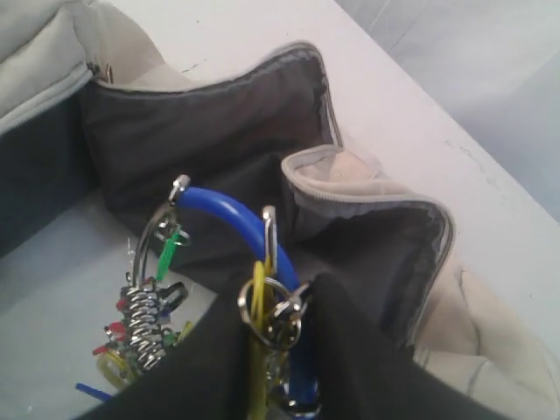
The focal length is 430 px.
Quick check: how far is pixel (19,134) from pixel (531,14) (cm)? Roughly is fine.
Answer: About 55 cm
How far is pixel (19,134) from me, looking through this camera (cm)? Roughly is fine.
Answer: About 26 cm
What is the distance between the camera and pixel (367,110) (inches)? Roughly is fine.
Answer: About 22 in
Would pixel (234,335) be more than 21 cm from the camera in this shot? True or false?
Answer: False
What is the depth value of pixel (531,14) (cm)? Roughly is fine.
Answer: About 51 cm
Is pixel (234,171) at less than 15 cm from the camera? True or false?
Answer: False
